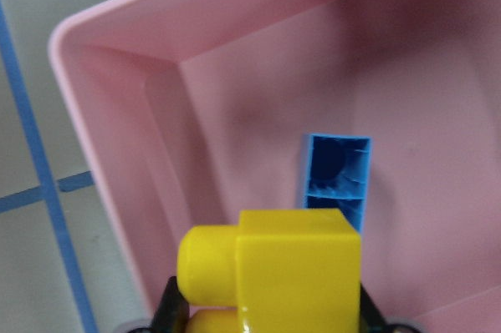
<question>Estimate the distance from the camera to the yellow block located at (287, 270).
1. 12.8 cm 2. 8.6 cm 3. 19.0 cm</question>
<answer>1</answer>
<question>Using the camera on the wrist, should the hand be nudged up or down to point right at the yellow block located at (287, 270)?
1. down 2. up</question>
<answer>2</answer>
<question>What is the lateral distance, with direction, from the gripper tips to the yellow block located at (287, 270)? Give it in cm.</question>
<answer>Right 0.5 cm</answer>
